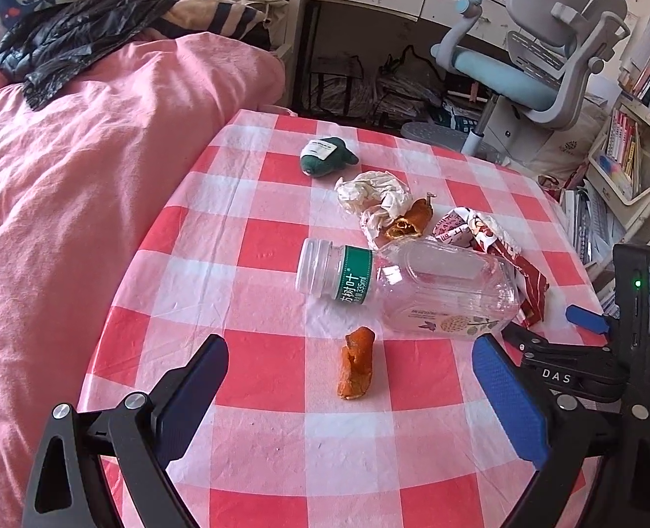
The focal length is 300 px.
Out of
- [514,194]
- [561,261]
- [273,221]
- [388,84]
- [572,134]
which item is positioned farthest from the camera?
[388,84]

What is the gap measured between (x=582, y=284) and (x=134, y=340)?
0.456 meters

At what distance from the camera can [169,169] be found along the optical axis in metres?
0.273

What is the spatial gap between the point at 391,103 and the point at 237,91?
105.7cm

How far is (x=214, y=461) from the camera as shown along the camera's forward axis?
14.1cm

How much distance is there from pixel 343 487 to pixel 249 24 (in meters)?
0.789

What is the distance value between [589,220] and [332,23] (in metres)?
1.441

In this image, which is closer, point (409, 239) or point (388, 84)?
point (409, 239)

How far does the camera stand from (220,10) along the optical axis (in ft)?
1.476

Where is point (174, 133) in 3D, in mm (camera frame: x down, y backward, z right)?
(-144, -291, -172)

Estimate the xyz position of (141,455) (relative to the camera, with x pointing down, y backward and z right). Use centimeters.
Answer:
(4.4, -5.1, -4.4)

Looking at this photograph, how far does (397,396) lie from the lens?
185 mm

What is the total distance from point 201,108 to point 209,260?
0.241 m

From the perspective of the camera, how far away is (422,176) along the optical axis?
1.152ft

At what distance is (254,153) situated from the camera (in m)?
0.325

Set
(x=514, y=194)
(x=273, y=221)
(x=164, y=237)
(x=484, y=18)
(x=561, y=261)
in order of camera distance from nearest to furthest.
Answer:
(x=164, y=237) → (x=273, y=221) → (x=561, y=261) → (x=514, y=194) → (x=484, y=18)

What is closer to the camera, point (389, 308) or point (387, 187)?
point (389, 308)

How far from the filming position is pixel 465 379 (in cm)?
19.7

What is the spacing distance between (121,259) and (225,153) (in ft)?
0.554

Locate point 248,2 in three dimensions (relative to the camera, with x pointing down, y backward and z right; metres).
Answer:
(-0.733, -0.603, -0.236)

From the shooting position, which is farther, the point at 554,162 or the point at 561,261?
the point at 554,162

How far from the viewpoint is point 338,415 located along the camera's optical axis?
6.80 inches

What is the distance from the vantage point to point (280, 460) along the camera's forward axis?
0.149 meters
